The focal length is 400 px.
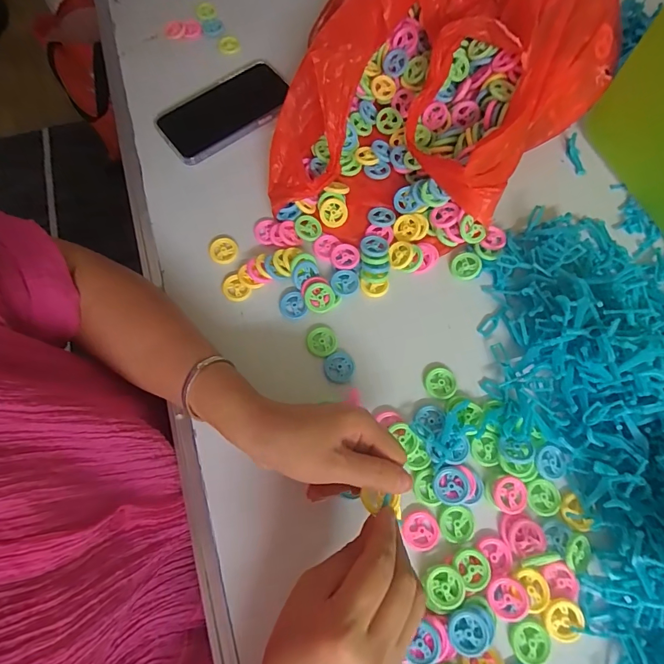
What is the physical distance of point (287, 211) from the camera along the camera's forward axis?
1.413 ft

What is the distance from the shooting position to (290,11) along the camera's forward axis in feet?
3.575

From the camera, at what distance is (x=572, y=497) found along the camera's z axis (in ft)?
1.116

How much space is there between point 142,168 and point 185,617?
459 millimetres

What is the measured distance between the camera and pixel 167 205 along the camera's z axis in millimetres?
455

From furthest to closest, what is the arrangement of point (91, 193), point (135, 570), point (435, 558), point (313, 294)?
point (91, 193), point (313, 294), point (435, 558), point (135, 570)

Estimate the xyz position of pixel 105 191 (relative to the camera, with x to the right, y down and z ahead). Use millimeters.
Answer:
(-695, -430, 1238)

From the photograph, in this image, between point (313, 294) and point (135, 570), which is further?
point (313, 294)

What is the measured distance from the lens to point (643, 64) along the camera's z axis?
15.26 inches

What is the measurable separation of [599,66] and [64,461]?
1.988ft

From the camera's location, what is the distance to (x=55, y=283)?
12.30 inches

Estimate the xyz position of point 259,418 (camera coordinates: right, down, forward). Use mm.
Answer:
(-52, 62, 290)

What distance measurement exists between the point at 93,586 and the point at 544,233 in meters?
0.481

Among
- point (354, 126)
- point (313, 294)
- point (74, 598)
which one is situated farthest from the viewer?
point (354, 126)

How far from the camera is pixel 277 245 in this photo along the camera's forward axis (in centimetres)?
42.3

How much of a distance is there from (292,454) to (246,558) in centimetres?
15.7

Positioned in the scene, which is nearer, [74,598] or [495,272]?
[74,598]

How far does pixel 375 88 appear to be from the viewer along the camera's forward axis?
0.471 m

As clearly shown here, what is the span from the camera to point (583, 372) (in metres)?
0.347

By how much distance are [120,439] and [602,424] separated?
0.397 meters

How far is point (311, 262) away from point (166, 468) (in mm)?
229

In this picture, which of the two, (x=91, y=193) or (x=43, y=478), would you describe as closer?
(x=43, y=478)

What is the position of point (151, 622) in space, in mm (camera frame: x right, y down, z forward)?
(-146, 235, 327)
